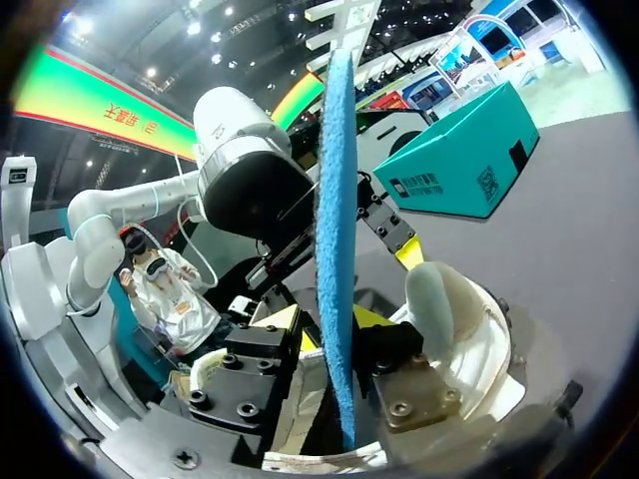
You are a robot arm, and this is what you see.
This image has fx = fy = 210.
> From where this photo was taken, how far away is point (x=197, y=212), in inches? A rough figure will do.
22 in
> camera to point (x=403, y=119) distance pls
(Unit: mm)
2428 mm
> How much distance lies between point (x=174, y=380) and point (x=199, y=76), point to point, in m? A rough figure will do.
6.42 m
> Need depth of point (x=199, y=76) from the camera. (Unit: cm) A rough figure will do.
383 cm
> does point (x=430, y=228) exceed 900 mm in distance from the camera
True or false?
false
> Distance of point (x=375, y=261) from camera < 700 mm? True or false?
true
